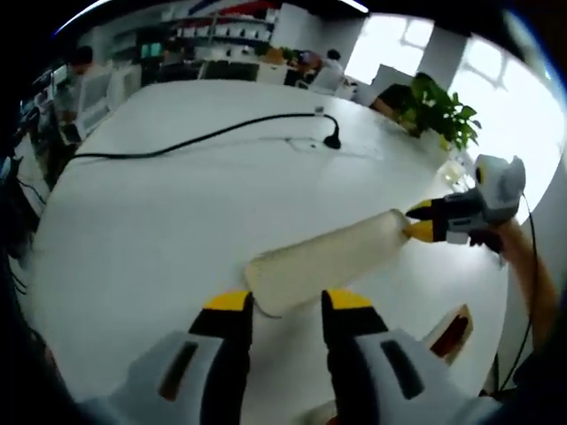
closer to viewer the spot at pixel [264, 245] vs the spot at pixel [399, 254]: spot at pixel [264, 245]
the spot at pixel [232, 191] depth (meters): 0.199
estimated depth of the spot at pixel [213, 212] (meters): 0.173
the spot at pixel [251, 58] z distance from camera (meters): 1.917
